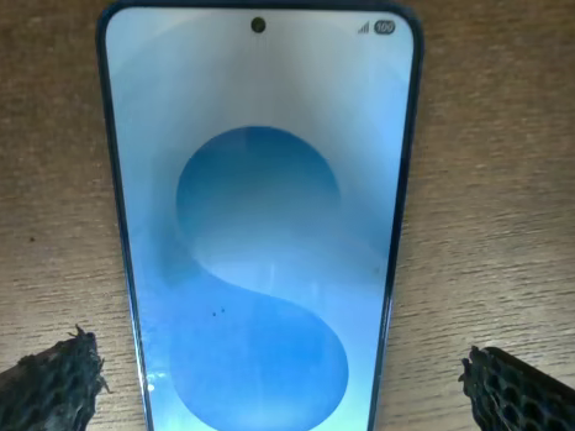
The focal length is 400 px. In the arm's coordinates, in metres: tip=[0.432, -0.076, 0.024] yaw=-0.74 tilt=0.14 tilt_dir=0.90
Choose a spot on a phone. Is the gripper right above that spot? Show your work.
Phone: at (260, 90)
Going straight down, the gripper lands at: (288, 312)
Error right in the image ≈ -0.008 m
Error up in the image ≈ 0.062 m
Image right, in the arm's axes = (cos(yaw), sin(yaw)) = (cos(-0.74), sin(-0.74)) = (0.738, -0.674)
Image up, in the arm's axes = (-sin(yaw), cos(yaw)) = (0.674, 0.738)
Move = error right · image right + error up · image up = -0.008 · (0.738, -0.674) + 0.062 · (0.674, 0.738) = (0.036, 0.051) m
New position = tip + move = (0.432, -0.076) + (0.036, 0.051) = (0.468, -0.025) m
Length of the move = √(0.036² + 0.051²) = 0.062 m
Lined up (within 0.02 m)? 0.062 ≥ 0.02, so no
